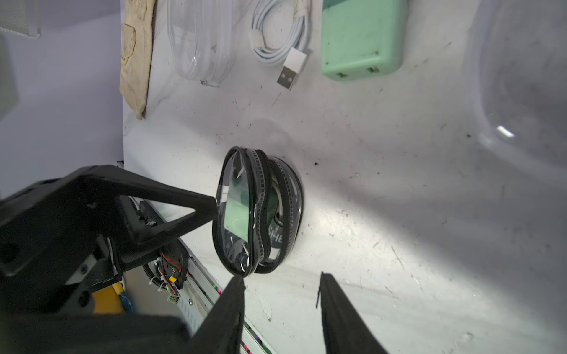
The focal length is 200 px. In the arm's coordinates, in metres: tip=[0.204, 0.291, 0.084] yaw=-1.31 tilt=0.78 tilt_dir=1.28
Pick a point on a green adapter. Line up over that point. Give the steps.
Green adapter: pixel (363, 30)
Where the gripper would land: (341, 239)
Error right in the image: about 0.021 m
Error up in the image: about 0.118 m
Image right, in the arm's axes = (cos(yaw), sin(yaw)) = (cos(-1.31), sin(-1.31)) = (0.258, -0.966)
Image up, in the arm's axes = (-sin(yaw), cos(yaw)) = (0.966, 0.258)
Move = error right * image right + error up * image up = 0.021 * (0.258, -0.966) + 0.118 * (0.966, 0.258) = (0.119, 0.010) m
New position = tip + move = (0.204, 0.291) + (0.119, 0.010) = (0.323, 0.301) m
Distance to move = sqrt(0.119^2 + 0.010^2) = 0.119 m
Lined up before the move (within 0.02 m)? 0.119 >= 0.02, so no
